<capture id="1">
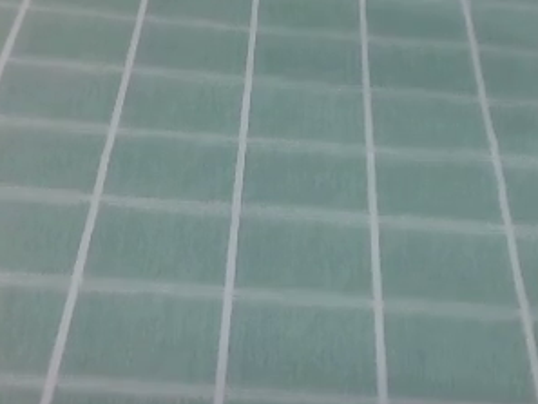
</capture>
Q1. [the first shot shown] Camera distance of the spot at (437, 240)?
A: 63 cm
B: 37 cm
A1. B

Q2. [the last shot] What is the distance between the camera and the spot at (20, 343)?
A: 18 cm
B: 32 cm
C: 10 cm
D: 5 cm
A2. B

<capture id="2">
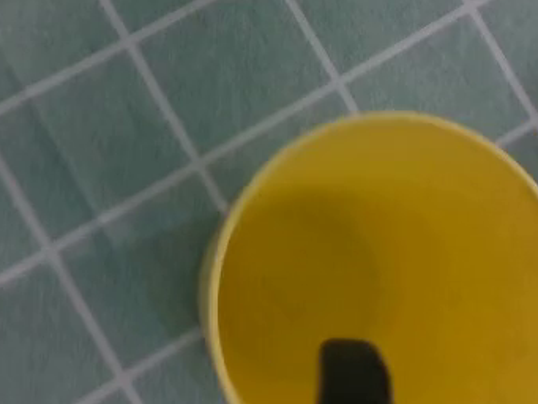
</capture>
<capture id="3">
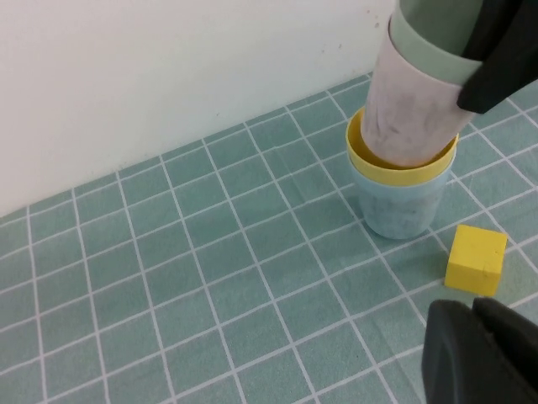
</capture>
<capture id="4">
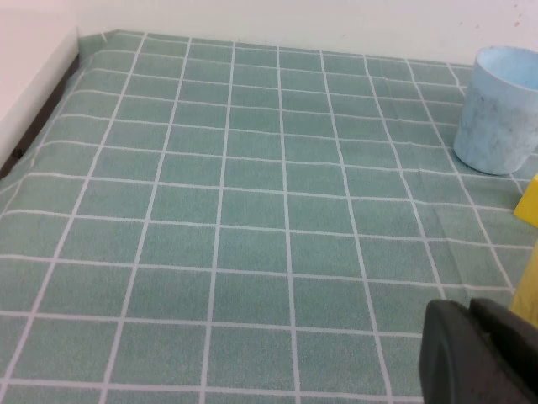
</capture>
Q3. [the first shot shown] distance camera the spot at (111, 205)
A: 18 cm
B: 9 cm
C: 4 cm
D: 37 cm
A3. D

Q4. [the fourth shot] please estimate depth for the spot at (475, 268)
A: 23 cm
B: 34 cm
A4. B

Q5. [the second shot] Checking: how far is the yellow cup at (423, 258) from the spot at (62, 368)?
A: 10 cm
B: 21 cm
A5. A

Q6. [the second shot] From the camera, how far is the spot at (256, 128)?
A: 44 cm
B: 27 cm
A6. B

